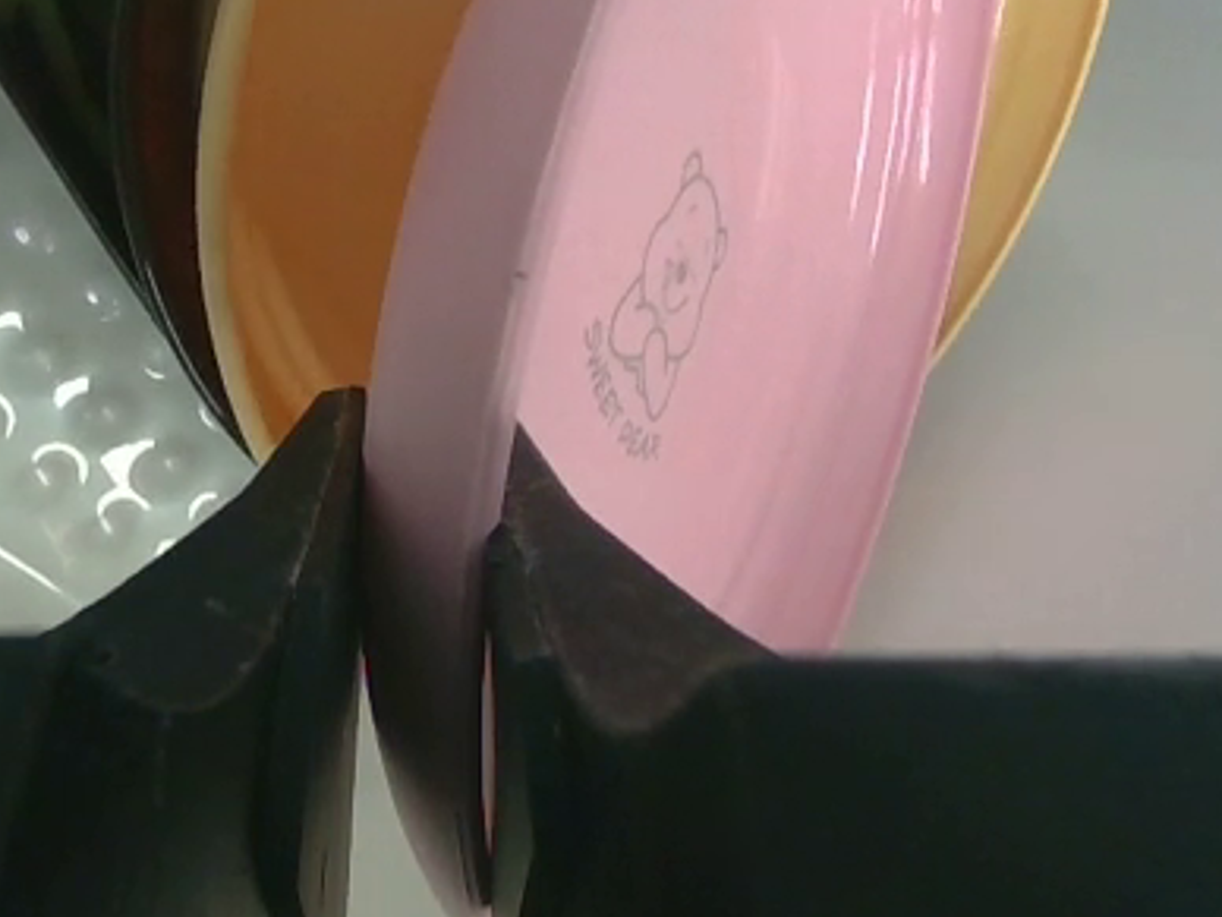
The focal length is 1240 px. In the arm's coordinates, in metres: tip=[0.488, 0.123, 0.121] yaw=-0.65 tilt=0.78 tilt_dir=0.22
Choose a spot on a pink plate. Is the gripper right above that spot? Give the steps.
Pink plate: at (694, 168)
Going straight down, the gripper lands at: (274, 334)
Gap right in the picture ≈ 0.065 m
Gap up in the picture ≈ 0.020 m
Picture right, in the arm's axes = (cos(yaw), sin(yaw)) = (cos(-0.65), sin(-0.65)) = (0.796, -0.605)
Picture up, in the arm's axes = (-sin(yaw), cos(yaw)) = (0.605, 0.796)
Move = gap right × picture right + gap up × picture up = 0.065 × (0.796, -0.605) + 0.020 × (0.605, 0.796) = (0.064, -0.023) m
Target = tip + move = (0.488, 0.123) + (0.064, -0.023) = (0.552, 0.100) m
Length of the move = √(0.064² + (-0.023)²) = 0.068 m
Lined up (within 0.02 m)? 0.068 ≥ 0.02, so no
